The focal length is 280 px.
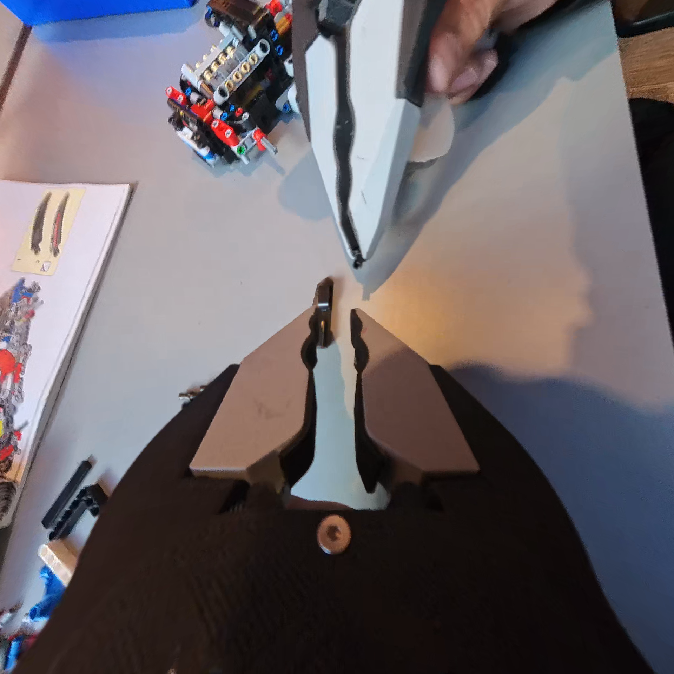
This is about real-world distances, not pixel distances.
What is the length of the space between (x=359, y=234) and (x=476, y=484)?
11.6cm

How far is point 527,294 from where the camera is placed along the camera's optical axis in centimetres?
15.3

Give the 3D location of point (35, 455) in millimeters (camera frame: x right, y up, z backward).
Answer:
(-221, -87, -208)

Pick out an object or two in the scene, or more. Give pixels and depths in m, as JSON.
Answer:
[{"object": "open instruction booklet", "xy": [54, 291], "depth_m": 0.237}]

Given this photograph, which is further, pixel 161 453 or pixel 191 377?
pixel 191 377

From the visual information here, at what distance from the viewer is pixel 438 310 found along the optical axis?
0.162 meters

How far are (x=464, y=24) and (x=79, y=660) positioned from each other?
20.1 cm

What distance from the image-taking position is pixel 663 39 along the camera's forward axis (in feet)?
2.843

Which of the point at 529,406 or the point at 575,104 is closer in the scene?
the point at 529,406

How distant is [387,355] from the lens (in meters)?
0.099

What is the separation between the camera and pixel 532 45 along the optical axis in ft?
0.602

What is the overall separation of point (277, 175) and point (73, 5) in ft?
1.184

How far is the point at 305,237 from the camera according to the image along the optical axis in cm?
19.4

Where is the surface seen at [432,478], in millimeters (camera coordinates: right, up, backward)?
(21, -32, -63)

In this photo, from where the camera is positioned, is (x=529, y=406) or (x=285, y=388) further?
(x=529, y=406)

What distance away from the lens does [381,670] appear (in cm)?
3.7

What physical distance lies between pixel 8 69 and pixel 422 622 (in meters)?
0.630

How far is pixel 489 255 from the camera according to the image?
0.531ft
